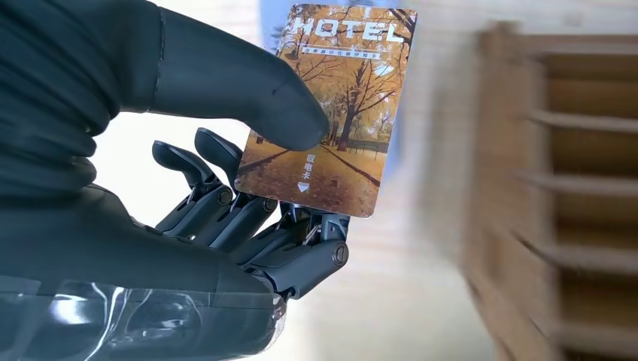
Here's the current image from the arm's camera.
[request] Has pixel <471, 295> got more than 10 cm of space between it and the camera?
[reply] yes
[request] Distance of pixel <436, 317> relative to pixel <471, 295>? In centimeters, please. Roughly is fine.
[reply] 3 cm
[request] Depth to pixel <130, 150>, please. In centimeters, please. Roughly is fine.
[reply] 27 cm
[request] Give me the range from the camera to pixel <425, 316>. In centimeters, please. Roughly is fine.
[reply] 25 cm
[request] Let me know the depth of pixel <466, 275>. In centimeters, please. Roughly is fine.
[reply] 24 cm
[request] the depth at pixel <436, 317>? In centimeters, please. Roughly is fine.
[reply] 25 cm
